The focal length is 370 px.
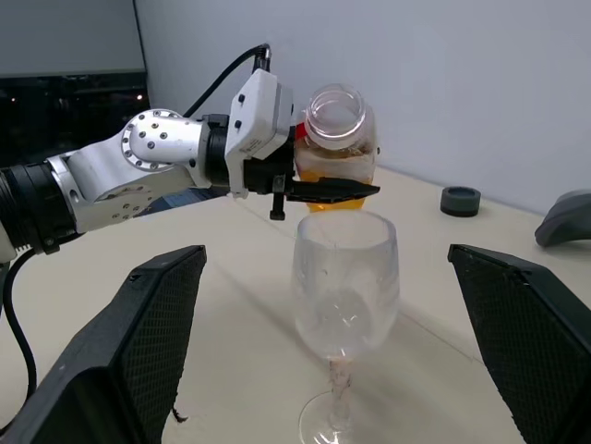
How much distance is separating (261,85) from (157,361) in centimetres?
20.4

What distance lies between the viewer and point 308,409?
0.30m

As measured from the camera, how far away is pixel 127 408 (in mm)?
60

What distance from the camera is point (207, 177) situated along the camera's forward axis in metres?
0.29

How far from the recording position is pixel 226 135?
0.28 m

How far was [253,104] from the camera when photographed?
0.24 metres

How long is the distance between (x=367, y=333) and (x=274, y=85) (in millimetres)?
168

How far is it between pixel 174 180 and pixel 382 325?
190 mm

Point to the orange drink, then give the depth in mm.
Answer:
(331, 172), 279 mm

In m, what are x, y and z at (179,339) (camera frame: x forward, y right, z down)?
(0.081, -0.025, 0.026)

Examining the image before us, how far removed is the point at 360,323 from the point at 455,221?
46.0 cm

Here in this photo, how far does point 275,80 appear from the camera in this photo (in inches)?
9.57

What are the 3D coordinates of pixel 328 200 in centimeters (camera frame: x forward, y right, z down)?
(28.9, 3.0, -1.9)

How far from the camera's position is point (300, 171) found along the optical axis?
0.28 metres

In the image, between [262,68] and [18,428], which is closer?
[18,428]

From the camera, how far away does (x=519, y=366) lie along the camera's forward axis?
73 mm

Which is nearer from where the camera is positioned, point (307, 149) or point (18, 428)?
point (18, 428)

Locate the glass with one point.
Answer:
[345,277]

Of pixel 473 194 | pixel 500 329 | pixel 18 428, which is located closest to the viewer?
pixel 18 428
